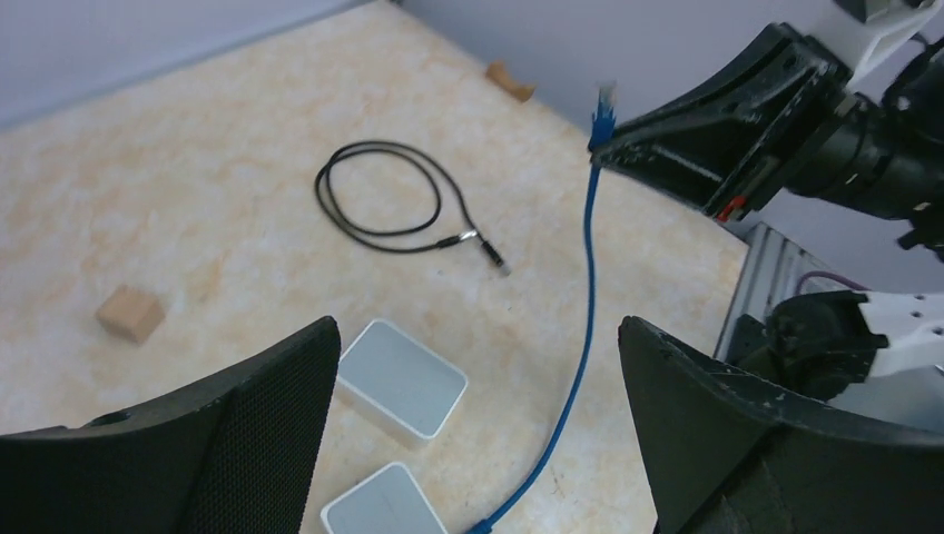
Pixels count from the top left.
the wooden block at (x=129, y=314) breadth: 0.040 m
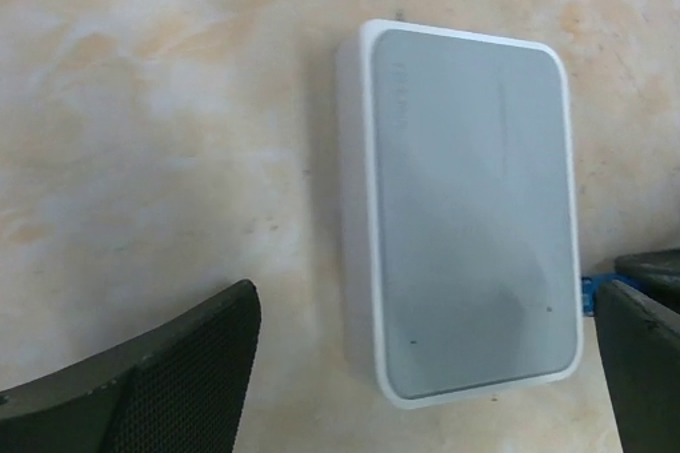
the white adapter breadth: 0.071 m
